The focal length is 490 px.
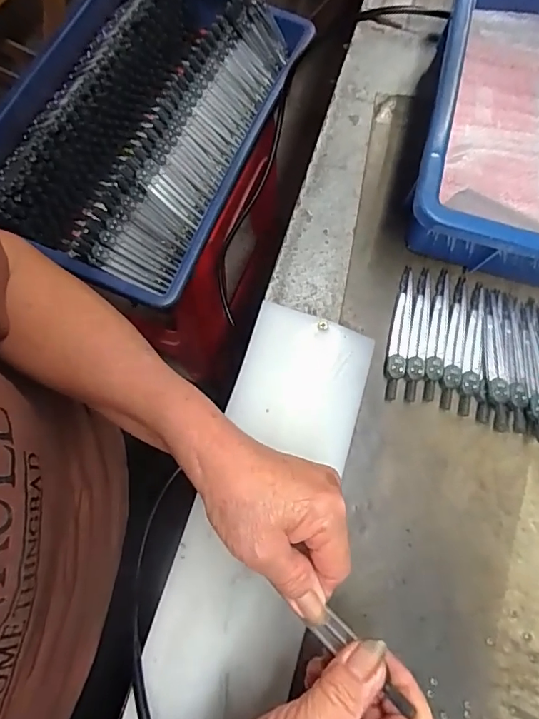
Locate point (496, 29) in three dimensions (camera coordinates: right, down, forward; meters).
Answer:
(0.211, -0.307, 0.439)

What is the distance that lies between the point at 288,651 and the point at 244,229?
2.861 ft

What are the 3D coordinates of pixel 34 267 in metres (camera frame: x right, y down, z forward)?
(-0.149, -0.059, 0.296)

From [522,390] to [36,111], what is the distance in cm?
57.6

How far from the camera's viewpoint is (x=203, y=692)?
311mm

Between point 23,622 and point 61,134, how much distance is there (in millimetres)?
445

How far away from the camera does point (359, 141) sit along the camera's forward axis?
43.3 centimetres

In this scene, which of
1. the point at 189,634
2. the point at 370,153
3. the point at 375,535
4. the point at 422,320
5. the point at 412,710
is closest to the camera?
the point at 412,710

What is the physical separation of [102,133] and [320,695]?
21.40 inches

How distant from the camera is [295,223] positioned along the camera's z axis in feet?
1.333

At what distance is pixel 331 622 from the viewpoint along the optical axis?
0.269 meters

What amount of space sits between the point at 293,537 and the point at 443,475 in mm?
162

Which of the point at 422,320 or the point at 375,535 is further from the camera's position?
the point at 422,320

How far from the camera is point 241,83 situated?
1.848 feet

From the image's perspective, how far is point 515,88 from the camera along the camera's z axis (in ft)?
1.472

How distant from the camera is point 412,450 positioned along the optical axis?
1.219 feet

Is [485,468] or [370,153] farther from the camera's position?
[370,153]

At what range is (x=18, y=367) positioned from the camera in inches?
11.98

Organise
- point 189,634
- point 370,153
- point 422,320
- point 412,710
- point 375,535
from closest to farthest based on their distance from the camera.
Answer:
point 412,710, point 189,634, point 375,535, point 422,320, point 370,153

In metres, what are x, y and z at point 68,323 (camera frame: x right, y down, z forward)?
(-0.121, -0.022, 0.286)

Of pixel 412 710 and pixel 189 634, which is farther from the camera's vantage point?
pixel 189 634

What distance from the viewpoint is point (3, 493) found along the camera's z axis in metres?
0.249

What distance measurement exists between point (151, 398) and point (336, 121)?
31.7 centimetres
